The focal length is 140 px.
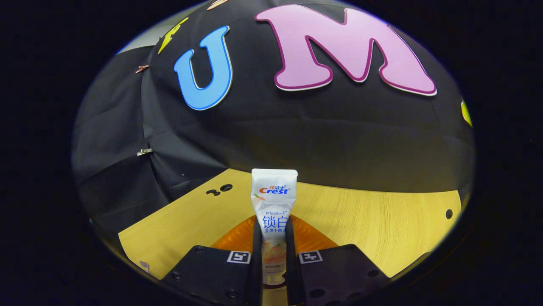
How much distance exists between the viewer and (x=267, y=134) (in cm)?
38.9

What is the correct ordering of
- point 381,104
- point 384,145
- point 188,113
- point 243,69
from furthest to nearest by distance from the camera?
1. point 188,113
2. point 243,69
3. point 384,145
4. point 381,104

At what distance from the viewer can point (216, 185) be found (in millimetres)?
543

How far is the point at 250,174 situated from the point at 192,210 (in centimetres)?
30.6

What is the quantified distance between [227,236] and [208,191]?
47.5cm

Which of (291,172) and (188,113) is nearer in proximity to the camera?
(291,172)

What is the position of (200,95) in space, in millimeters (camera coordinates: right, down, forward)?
(-250, -241, 382)

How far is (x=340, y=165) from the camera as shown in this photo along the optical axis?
339mm

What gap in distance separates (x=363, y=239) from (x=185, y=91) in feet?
2.510

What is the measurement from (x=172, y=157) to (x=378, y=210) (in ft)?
3.136

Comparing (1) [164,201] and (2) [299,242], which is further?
(1) [164,201]

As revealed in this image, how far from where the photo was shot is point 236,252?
0.221ft

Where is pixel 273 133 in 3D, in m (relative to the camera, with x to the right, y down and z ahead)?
(0.004, -0.073, 0.377)

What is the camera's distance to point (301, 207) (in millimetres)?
362

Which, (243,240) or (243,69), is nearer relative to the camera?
(243,240)

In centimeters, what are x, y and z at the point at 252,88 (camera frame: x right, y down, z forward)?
(-5.2, -19.8, 30.8)

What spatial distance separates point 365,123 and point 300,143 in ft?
0.588

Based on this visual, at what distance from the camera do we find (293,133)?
34.5 centimetres

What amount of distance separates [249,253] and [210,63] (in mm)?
483

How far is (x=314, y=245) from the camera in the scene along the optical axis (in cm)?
8.0

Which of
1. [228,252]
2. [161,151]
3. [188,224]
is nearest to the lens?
[228,252]

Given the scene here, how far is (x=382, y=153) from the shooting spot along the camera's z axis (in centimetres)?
24.8

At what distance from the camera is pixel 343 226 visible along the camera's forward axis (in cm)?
25.6
